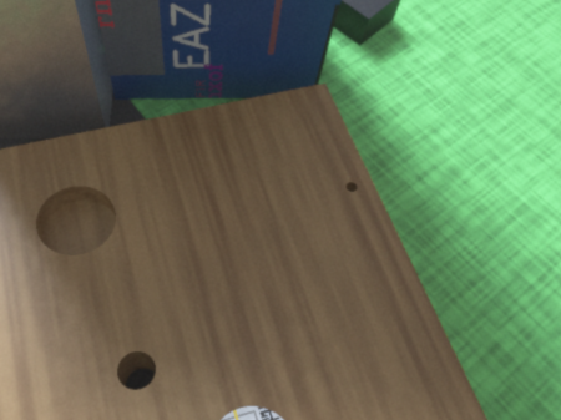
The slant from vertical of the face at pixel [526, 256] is 90°.
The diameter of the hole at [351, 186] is 0.4 cm.
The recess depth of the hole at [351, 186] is 0.4 cm.
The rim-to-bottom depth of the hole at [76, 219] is 1.0 cm.
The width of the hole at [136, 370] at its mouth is 1.1 cm.
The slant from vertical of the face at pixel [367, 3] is 90°.
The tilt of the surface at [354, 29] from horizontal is 90°.
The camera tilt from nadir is 30°.
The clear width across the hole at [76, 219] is 2.6 cm.
